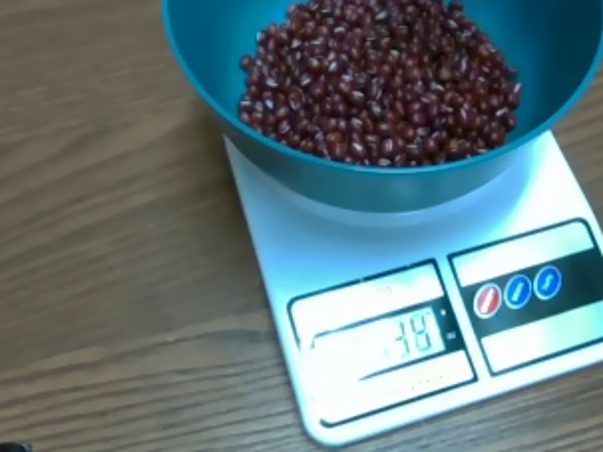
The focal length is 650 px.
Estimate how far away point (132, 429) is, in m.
0.271
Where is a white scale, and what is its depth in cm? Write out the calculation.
Position in the image: (454, 301)
Edge pixels: (269, 297), (590, 209)
Span in the image = sqrt((590 - 269)**2 + (297 - 209)**2) = 333 px
True span ~ 15.1 cm
Depth = focal length * true span / span in the image = 650 * 15.1 / 333 = 29.5 cm
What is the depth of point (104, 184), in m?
0.321
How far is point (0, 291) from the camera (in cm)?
29.5
